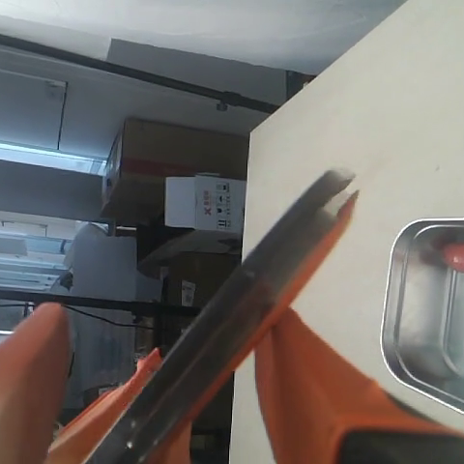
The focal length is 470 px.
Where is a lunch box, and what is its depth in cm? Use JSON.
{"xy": [401, 330], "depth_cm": 45.7}
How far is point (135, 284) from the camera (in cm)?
218.0
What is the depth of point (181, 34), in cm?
84.0
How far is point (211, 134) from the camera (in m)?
2.060
